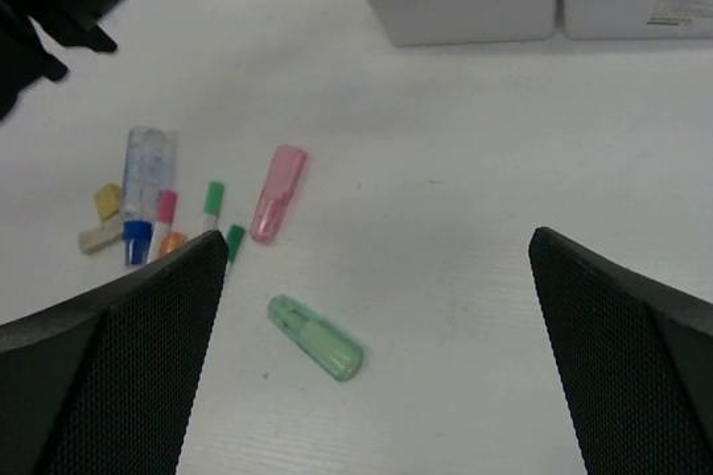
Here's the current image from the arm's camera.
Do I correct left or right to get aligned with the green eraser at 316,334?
Left
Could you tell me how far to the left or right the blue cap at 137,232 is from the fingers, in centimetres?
Left 21.0 cm
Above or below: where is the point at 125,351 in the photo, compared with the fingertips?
Below
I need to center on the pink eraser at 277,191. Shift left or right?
Left
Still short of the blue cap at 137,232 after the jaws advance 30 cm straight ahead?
No
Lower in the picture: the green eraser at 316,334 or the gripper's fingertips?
The green eraser at 316,334
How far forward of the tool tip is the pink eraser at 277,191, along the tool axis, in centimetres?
Roughly 17.7 cm
